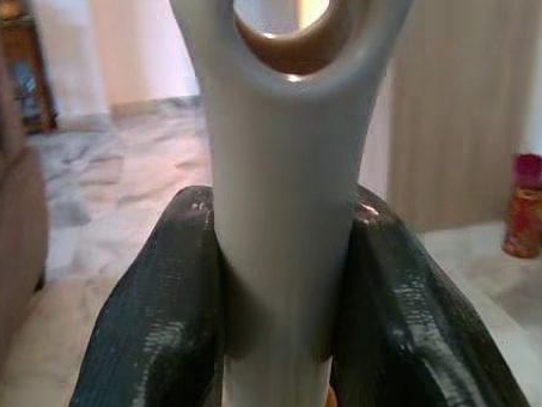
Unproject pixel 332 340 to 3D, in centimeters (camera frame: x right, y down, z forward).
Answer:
(1.0, 2.3, 8.5)

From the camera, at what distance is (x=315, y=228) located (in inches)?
2.60

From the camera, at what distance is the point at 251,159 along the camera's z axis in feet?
0.203

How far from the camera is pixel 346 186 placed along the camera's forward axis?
2.61 inches

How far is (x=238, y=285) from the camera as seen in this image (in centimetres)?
7.3

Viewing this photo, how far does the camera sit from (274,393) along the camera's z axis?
0.280ft

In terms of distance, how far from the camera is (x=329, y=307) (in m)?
0.078

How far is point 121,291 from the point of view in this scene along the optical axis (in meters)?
0.070

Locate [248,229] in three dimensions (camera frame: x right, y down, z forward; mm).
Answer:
(-3, 3, 67)

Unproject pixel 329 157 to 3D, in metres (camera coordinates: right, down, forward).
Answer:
(0.007, -0.006, 0.062)

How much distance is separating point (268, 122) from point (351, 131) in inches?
0.45

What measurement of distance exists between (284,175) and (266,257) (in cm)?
1.3

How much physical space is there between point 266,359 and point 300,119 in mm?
42

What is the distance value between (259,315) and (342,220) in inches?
0.78

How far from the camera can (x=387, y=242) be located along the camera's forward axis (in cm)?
7.4

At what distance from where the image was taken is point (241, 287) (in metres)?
0.073
